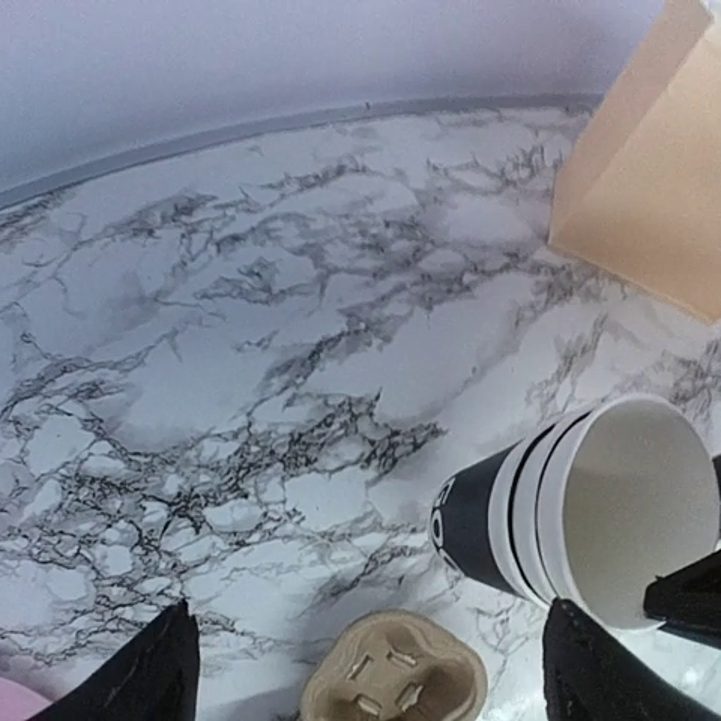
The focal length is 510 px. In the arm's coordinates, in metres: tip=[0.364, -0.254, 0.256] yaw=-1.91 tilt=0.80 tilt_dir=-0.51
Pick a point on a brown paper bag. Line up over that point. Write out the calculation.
Brown paper bag: at (697, 179)
Going straight down, the gripper lands at: (310, 578)
Offset right in the image ~ 0.273 m
Offset up in the image ~ 0.257 m
Image right, in the arm's axes = (cos(yaw), sin(yaw)) = (cos(-1.91), sin(-1.91)) = (-0.333, -0.943)
Image up, in the arm's axes = (-sin(yaw), cos(yaw)) = (0.943, -0.333)
Move = offset right * image right + offset up * image up = 0.273 * (-0.333, -0.943) + 0.257 * (0.943, -0.333) = (0.151, -0.343) m
Goal = tip + move = (0.364, -0.254) + (0.151, -0.343) = (0.515, -0.597) m
Length of the move = sqrt(0.151**2 + (-0.343)**2) = 0.375 m
Lined up already (within 0.02 m)? 0.375 >= 0.02, so no
